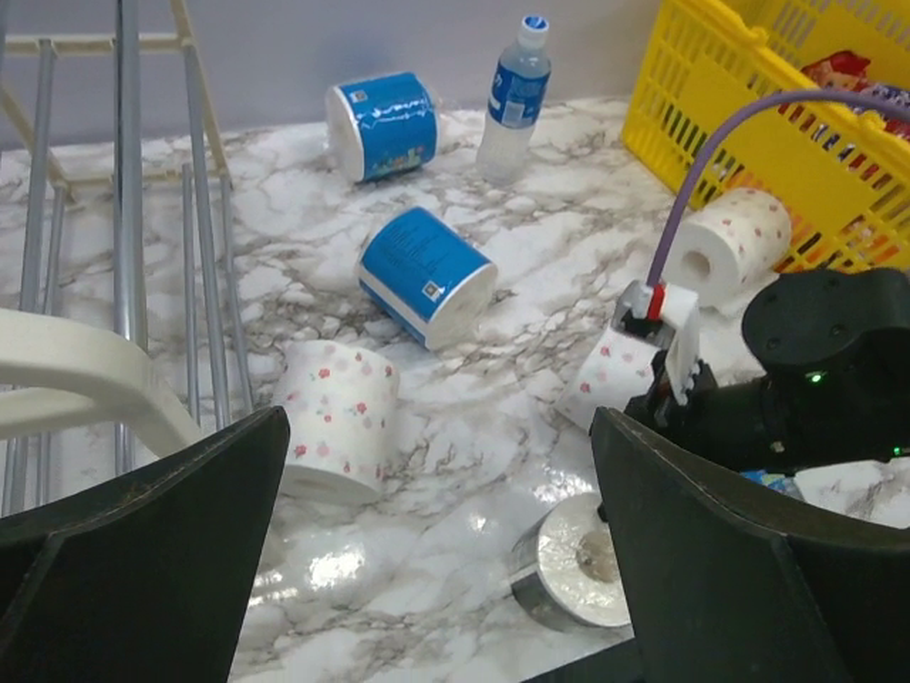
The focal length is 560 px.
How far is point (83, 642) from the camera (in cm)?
7.0
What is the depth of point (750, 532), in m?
0.07
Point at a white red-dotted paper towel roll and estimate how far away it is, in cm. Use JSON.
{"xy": [336, 390], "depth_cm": 46.2}
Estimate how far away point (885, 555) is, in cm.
4.7
